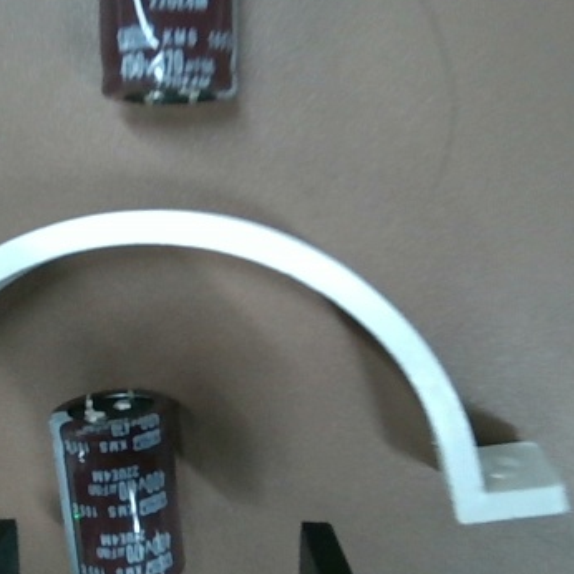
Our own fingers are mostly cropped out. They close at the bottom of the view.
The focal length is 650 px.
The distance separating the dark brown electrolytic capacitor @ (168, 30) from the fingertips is 127 mm.
